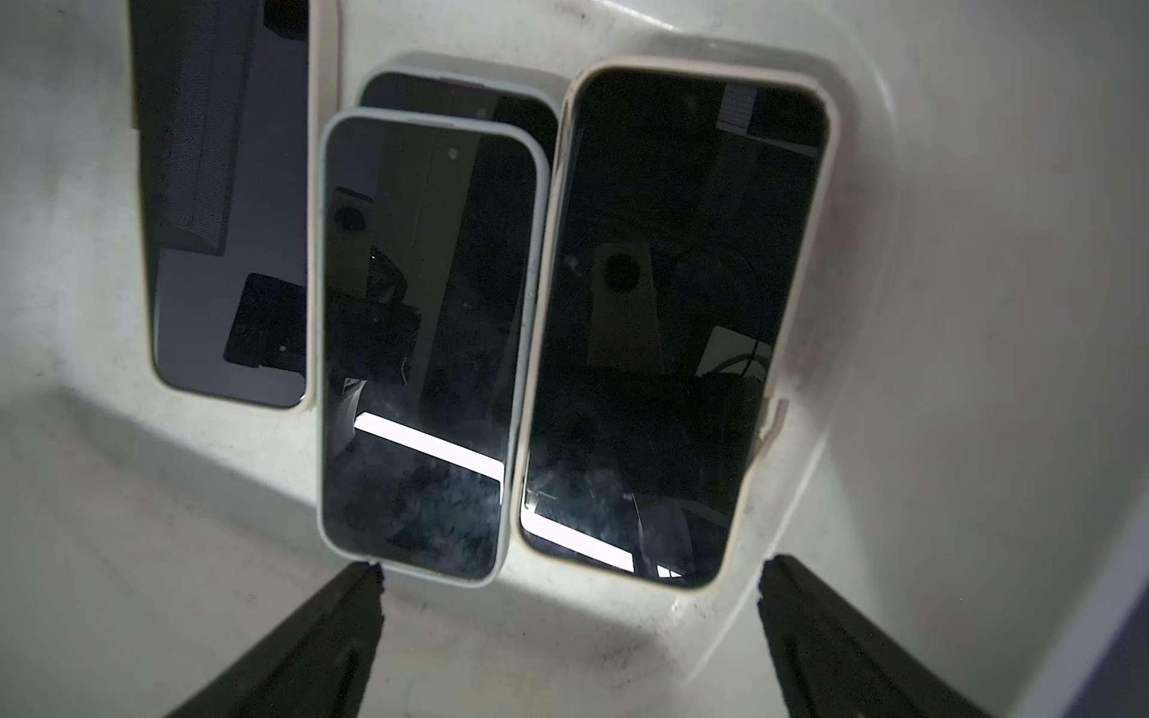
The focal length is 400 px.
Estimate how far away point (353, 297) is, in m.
0.146
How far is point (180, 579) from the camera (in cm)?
16.4
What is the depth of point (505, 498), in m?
0.148
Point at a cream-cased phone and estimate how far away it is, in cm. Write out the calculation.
Position in the image: (671, 323)
Endpoints: (540, 302), (786, 339)
Size in the image = sqrt((786 - 540)^2 + (339 - 302)^2) = 249 px
True size: about 7.8 cm
Depth = focal length * true size / size in the image = 400 * 7.8 / 249 = 12.5 cm
